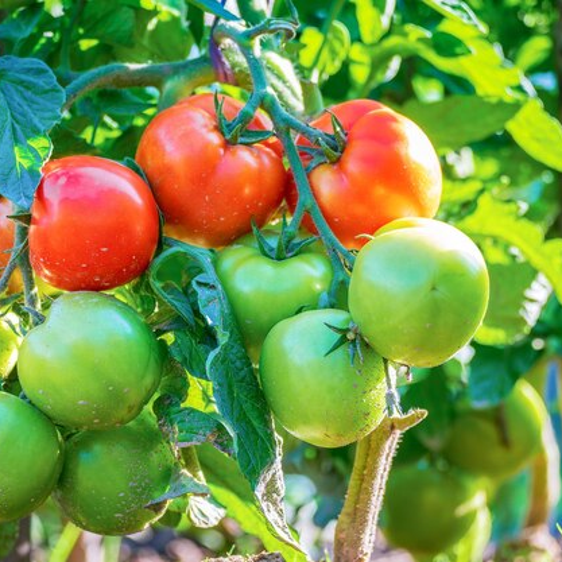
In terms of depth, which comes first from the camera: the thick stem at (135, 76) or the tomato at (372, 173)? The tomato is closer.
Find the distance between the cluster of tomatoes at (124, 353) and the camera. Give it in millimeters. Looks like 737 mm.
How far away does the spot at (85, 205) sit from the point where this was shot (millimeters)? It's about 762 mm away.
